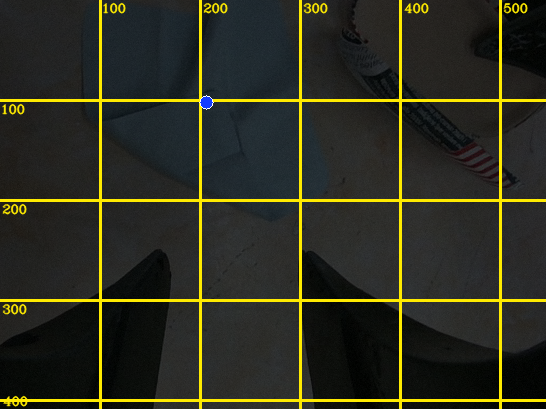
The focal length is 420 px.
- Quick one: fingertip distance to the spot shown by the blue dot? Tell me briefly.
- That's about 10.8 cm.
